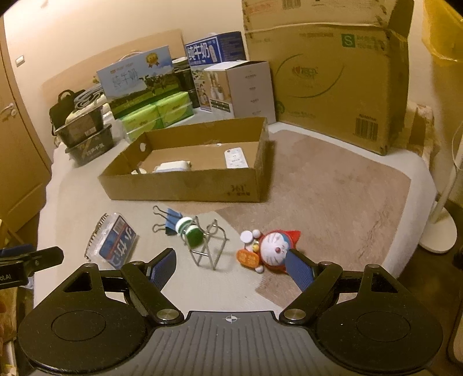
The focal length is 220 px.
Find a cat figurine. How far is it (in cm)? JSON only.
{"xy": [274, 244], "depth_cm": 23.5}
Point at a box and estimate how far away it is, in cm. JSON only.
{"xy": [201, 144], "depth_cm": 53.8}
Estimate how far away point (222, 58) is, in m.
0.535
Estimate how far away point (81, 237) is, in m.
0.360
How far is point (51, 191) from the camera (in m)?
0.576
